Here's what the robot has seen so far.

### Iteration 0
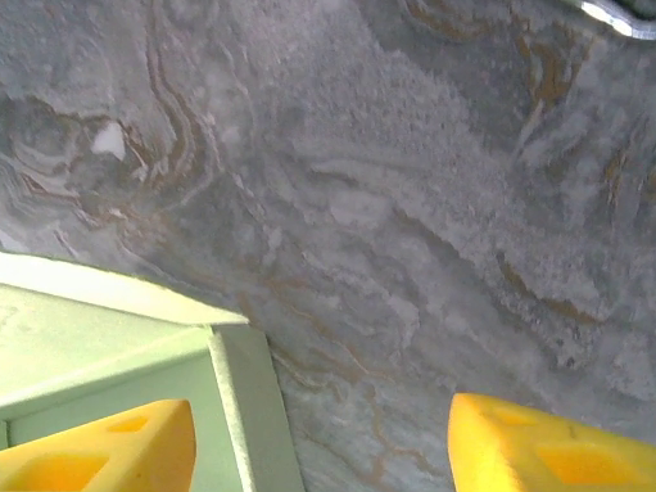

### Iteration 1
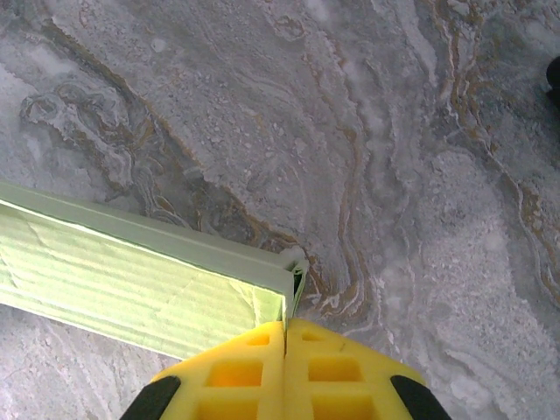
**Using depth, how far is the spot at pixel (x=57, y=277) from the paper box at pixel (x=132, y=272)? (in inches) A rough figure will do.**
1

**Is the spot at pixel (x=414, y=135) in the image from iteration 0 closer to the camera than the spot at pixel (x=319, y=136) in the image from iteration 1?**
yes

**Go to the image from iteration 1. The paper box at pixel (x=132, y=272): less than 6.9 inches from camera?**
yes

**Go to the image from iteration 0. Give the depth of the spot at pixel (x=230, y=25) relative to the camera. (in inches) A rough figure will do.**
9

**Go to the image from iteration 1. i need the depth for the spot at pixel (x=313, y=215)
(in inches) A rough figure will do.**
9

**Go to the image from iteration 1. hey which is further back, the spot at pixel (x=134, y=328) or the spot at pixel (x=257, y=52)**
spot at pixel (x=257, y=52)

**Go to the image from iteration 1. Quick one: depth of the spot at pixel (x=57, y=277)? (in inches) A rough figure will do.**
5

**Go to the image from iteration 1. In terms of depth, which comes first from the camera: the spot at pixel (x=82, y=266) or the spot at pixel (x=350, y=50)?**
spot at pixel (x=82, y=266)

